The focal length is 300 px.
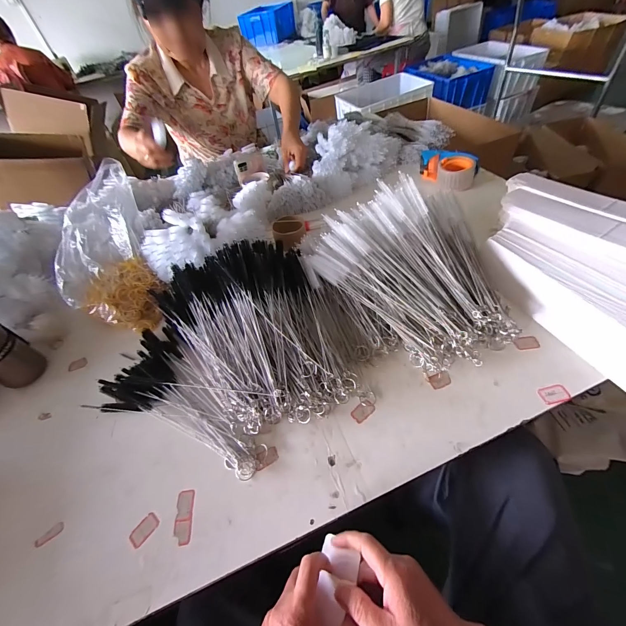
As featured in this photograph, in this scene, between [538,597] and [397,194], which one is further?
[397,194]

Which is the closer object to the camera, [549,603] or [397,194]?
[549,603]

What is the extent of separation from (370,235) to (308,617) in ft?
1.776

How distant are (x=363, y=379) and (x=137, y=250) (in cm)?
51.0

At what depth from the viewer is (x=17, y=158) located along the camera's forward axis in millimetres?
1356

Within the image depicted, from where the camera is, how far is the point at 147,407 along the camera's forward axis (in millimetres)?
497

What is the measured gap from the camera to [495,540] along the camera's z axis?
38.1 cm

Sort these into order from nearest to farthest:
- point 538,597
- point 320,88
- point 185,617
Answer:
point 538,597 < point 185,617 < point 320,88

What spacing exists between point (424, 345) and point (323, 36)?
2.216 metres

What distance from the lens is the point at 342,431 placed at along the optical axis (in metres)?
0.440

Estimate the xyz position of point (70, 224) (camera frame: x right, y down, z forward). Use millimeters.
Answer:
(-464, -170, 578)

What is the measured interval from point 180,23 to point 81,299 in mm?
721

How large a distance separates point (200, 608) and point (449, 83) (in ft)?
8.619

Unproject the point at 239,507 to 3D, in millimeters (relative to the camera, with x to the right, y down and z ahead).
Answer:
(-97, 257, 398)

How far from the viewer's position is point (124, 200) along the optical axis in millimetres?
597

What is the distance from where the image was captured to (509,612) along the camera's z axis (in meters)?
0.339

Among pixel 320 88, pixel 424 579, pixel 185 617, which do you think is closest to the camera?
pixel 424 579

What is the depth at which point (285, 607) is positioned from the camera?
0.304 metres

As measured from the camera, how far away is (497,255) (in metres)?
0.565

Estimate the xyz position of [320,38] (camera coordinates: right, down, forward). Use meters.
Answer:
(0.048, -1.729, 1.896)

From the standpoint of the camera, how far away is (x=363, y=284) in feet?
1.807

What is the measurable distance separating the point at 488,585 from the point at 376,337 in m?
0.338
